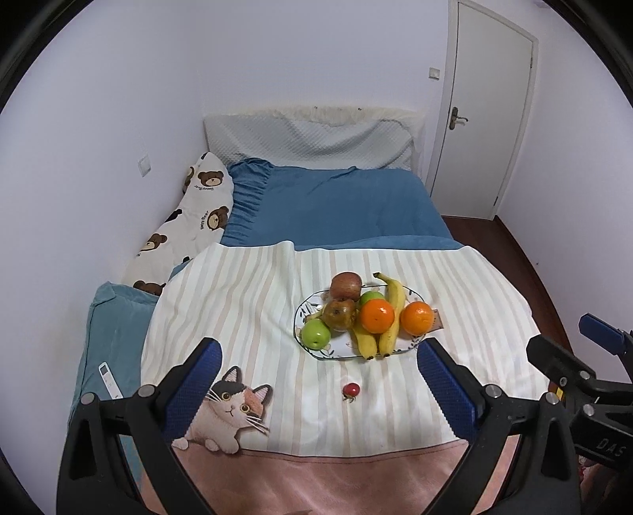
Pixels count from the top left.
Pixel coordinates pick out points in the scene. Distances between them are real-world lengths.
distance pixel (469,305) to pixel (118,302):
108.5 cm
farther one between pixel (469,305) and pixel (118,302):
pixel (118,302)
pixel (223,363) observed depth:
38.8 cm
